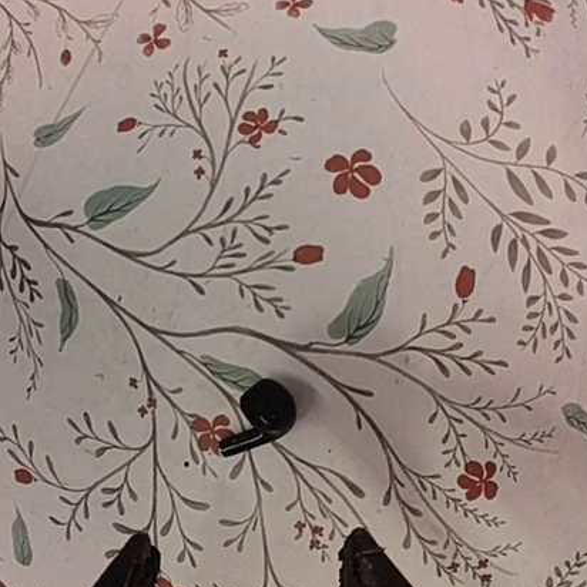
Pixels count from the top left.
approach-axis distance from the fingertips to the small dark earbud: 5 centimeters.
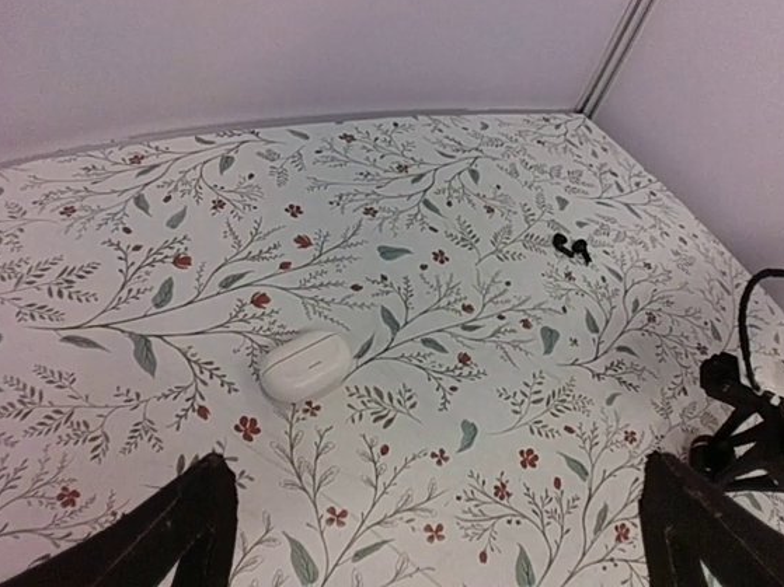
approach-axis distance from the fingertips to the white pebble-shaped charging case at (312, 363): 17 centimeters.
